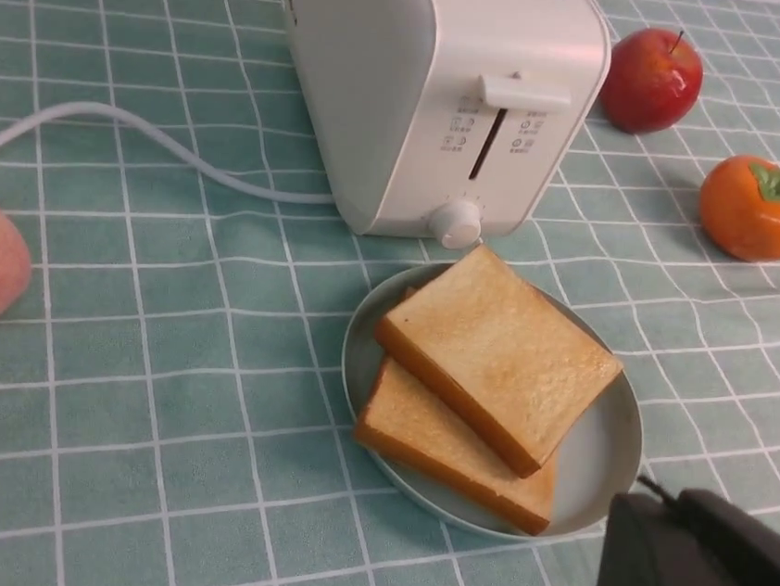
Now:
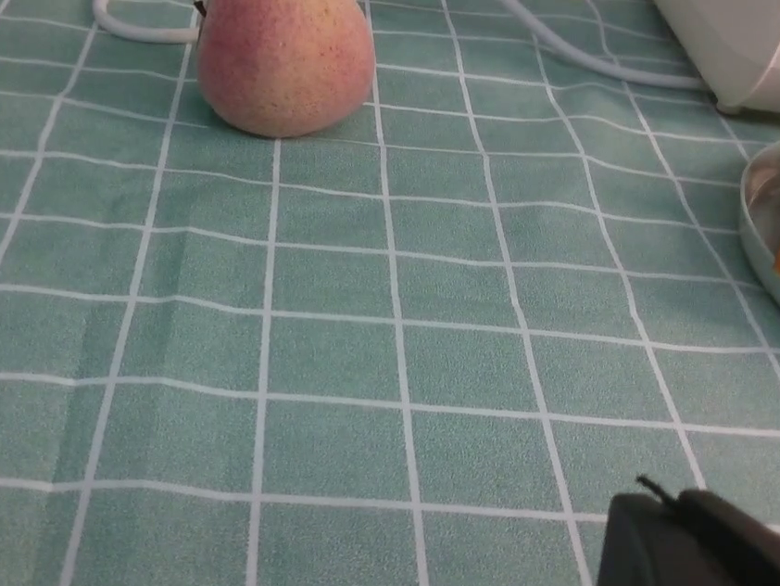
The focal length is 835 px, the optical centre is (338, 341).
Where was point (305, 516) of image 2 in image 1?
out of view
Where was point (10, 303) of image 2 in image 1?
out of view
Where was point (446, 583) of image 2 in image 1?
out of view
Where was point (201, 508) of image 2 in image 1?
out of view
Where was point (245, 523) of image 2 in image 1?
out of view
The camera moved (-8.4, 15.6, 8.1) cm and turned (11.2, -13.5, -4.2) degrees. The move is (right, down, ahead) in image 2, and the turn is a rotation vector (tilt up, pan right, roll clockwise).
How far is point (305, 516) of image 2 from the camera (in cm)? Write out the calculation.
Same point in image 1: out of view, so can't triangulate
Estimated depth ≈ 23.2 cm
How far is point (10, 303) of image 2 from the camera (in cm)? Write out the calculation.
Same point in image 1: out of view, so can't triangulate
Estimated depth ≈ 26.5 cm
